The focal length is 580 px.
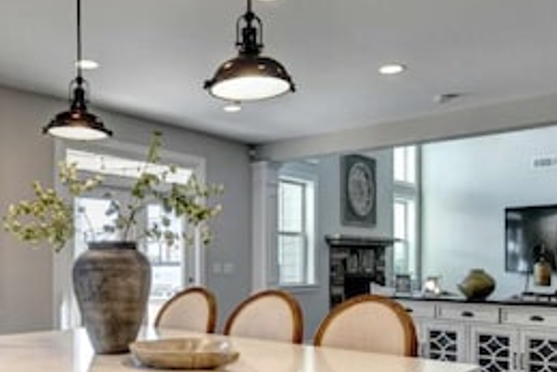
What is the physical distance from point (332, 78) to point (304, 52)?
1.92 feet

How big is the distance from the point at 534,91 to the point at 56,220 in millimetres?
4037

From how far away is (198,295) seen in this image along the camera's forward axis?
9.83ft

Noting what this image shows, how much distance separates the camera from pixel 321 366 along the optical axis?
6.38 ft

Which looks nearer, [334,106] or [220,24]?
[220,24]

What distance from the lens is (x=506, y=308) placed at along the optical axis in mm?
5296

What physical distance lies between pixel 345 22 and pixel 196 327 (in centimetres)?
189

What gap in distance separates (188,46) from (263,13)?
661mm

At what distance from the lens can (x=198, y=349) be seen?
1.94 meters

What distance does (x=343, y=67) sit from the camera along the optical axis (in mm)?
4218

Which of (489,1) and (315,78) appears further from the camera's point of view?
(315,78)

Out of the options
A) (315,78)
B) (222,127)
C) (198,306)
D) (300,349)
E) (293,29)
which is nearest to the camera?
(300,349)

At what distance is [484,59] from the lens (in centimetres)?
414

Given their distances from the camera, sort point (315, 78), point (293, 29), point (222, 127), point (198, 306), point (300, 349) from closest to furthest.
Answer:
point (300, 349) → point (198, 306) → point (293, 29) → point (315, 78) → point (222, 127)

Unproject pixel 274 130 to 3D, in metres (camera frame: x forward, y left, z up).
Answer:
(6.15, 0.09, 0.55)

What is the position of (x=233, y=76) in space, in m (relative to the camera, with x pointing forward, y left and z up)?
(1.88, 0.16, 0.34)

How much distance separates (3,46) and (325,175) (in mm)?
5265

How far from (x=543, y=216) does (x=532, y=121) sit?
5168 millimetres

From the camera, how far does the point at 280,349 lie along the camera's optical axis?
2305 millimetres

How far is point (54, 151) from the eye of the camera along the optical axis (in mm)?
4702

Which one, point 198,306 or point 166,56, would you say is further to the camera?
point 166,56

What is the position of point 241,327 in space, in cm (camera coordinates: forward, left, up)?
(278, 19, -70)

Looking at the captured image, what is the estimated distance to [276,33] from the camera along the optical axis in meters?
3.56
